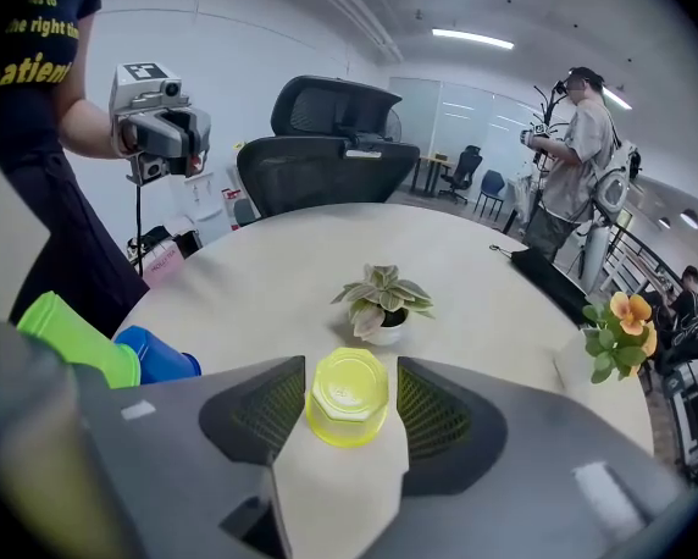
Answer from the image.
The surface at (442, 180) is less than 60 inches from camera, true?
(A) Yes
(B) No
(B) No
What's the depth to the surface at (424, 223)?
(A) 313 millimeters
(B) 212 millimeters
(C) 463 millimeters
(C) 463 millimeters
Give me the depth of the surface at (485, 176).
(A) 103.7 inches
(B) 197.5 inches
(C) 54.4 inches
(A) 103.7 inches
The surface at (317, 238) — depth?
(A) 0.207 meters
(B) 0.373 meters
(B) 0.373 meters
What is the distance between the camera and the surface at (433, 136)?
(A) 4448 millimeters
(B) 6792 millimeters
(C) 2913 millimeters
(C) 2913 millimeters
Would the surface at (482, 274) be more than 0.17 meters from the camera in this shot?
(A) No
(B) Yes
(B) Yes
